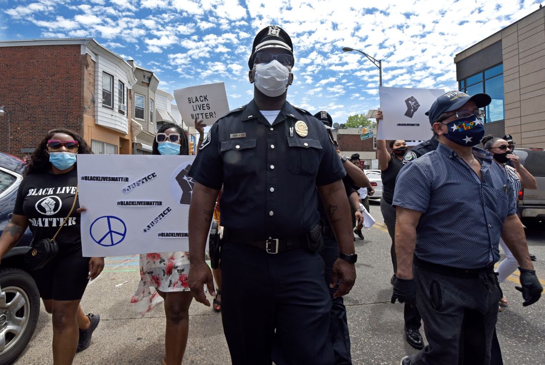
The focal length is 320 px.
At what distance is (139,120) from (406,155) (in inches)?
960

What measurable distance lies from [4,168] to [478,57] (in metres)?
24.7

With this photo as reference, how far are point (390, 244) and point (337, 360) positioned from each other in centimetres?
573

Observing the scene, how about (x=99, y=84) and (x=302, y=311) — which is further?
(x=99, y=84)

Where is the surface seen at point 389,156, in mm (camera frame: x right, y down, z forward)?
(1446, -321, 3982)

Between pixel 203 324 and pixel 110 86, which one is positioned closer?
pixel 203 324

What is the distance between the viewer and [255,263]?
69.8 inches

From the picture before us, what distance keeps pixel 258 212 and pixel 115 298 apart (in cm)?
363

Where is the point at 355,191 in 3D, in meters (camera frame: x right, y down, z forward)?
(0.95, 0.11, 3.71)

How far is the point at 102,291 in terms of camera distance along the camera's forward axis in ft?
15.3

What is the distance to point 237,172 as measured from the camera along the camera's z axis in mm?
1822

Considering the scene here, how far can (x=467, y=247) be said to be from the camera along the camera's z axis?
2.03 meters

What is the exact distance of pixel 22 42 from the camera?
15906mm

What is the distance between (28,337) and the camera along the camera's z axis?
3.04 m

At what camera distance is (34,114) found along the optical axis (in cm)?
1592

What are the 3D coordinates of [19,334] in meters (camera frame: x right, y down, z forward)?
(-2.32, 1.39, 2.96)

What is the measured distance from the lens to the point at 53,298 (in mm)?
2488

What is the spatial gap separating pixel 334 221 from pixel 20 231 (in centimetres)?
255

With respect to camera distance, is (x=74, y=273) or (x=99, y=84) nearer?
(x=74, y=273)

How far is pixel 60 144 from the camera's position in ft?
8.99

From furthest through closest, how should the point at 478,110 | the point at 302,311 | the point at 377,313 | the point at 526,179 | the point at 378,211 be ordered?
the point at 378,211, the point at 526,179, the point at 377,313, the point at 478,110, the point at 302,311

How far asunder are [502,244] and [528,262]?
6.89 ft

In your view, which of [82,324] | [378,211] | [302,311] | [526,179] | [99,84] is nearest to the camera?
[302,311]
